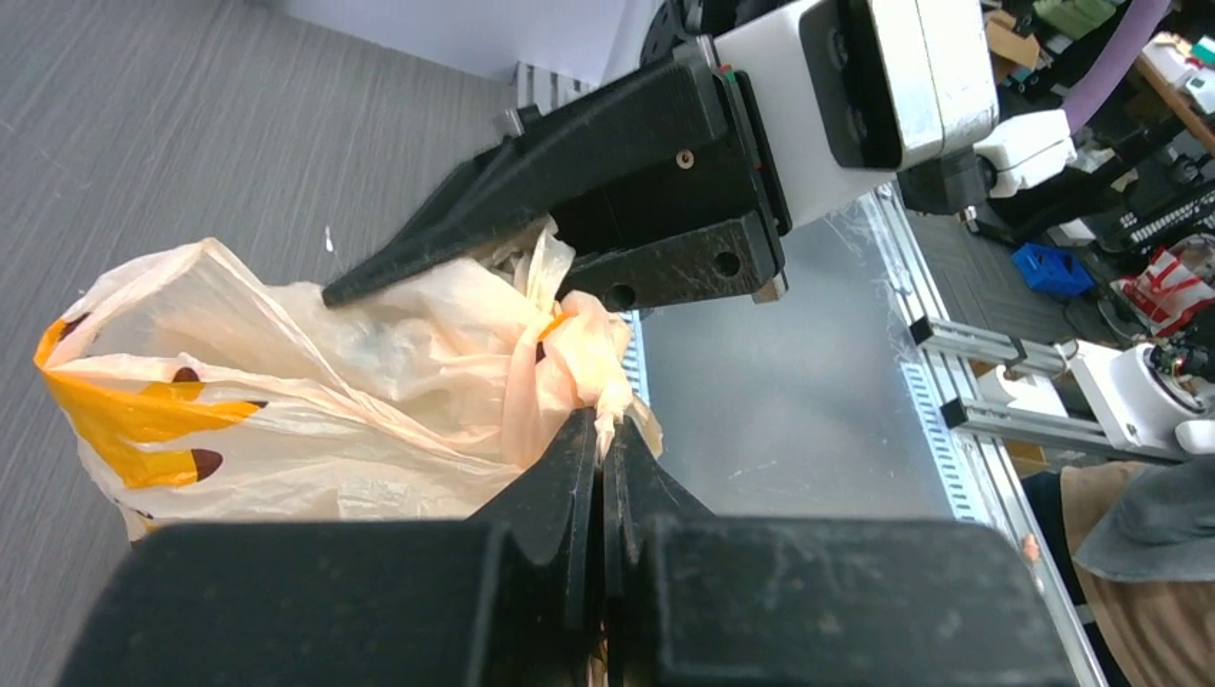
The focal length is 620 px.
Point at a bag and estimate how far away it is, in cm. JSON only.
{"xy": [264, 407], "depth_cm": 15.7}
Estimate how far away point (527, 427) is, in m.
0.156
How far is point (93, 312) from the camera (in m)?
0.156
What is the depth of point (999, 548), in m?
0.034
